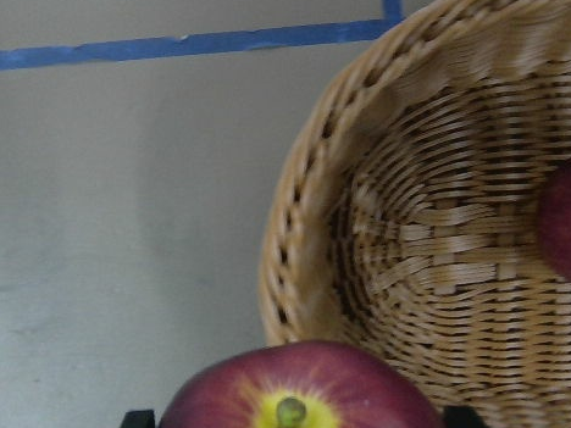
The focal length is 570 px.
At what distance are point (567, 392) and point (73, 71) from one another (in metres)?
0.311

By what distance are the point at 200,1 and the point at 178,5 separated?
0.011m

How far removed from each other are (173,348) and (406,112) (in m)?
0.176

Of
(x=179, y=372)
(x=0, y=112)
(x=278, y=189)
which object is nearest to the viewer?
(x=278, y=189)

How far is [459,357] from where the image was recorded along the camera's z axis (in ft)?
1.007

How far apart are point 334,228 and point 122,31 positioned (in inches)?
5.82

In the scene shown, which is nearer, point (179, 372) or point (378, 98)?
point (378, 98)

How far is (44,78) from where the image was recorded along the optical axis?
0.939 feet

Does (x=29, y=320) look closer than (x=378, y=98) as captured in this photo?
No

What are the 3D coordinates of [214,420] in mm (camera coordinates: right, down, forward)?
(-17, 49, 134)

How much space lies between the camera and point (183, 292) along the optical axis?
0.305 metres

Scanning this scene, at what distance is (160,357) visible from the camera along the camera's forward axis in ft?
1.013

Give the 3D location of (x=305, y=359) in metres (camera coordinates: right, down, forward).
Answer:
(0.005, 0.039, 0.150)

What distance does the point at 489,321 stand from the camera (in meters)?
0.306

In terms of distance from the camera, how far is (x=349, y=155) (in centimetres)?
27.6

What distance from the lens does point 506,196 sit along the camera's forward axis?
297 mm

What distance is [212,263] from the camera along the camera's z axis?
304mm
